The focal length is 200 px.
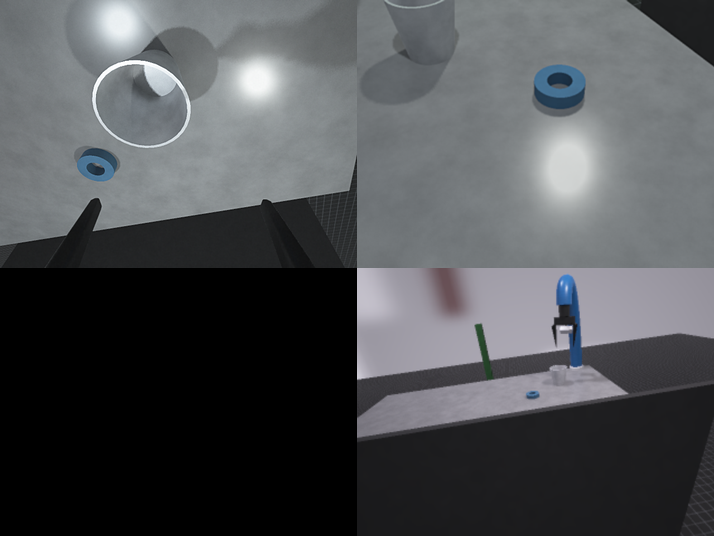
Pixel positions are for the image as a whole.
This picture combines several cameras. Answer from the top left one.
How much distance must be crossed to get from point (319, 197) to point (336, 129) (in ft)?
5.473

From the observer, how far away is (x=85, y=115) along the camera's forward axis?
0.306m

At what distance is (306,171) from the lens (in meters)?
0.354

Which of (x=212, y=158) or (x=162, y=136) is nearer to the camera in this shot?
(x=162, y=136)

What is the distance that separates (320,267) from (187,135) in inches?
21.99

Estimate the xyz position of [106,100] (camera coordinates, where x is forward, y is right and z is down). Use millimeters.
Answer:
(204, -74, -34)

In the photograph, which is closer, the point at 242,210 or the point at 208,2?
the point at 208,2

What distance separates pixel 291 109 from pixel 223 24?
15.4cm

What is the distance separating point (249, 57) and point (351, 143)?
22.7 cm

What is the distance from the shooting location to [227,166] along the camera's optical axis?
35.6cm

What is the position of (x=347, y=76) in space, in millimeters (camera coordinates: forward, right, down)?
(253, 216, -74)

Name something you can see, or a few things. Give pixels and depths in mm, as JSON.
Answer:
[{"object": "cup", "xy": [143, 100], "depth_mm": 264}]

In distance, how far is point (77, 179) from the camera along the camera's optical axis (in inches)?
15.58

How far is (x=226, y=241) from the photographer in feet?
2.204

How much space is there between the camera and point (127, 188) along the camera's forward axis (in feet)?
1.325

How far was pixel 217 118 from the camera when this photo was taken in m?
0.298

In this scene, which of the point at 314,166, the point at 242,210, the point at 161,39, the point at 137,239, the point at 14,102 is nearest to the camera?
the point at 161,39

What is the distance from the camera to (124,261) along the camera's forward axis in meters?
0.740
